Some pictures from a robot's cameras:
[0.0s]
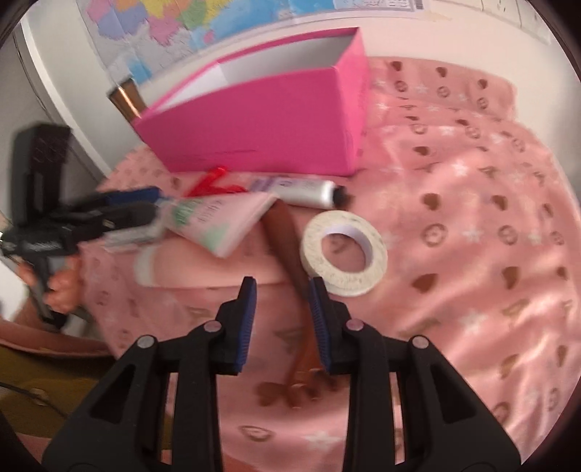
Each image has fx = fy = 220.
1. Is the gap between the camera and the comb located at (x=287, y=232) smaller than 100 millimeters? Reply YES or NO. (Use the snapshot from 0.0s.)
NO
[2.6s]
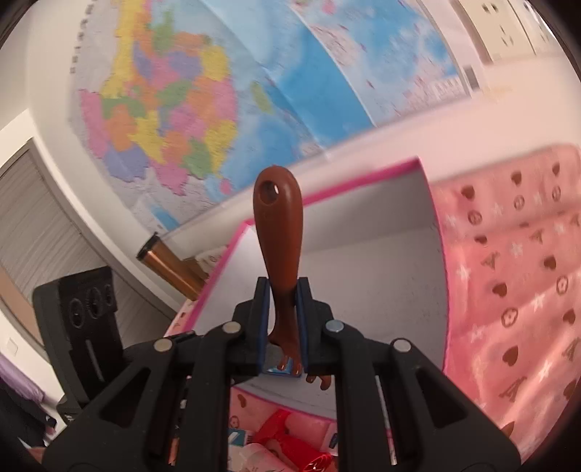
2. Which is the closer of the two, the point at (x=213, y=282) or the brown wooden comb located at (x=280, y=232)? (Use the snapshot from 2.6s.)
the brown wooden comb located at (x=280, y=232)
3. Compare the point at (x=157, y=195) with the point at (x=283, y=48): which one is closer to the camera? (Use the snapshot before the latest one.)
the point at (x=157, y=195)
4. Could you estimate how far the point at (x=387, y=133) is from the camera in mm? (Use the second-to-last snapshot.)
220 millimeters
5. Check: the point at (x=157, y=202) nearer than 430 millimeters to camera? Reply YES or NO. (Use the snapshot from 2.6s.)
NO
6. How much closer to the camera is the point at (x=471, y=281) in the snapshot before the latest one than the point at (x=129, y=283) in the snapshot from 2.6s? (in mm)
1098 millimeters
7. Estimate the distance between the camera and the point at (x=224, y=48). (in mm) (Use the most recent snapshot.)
216 millimeters
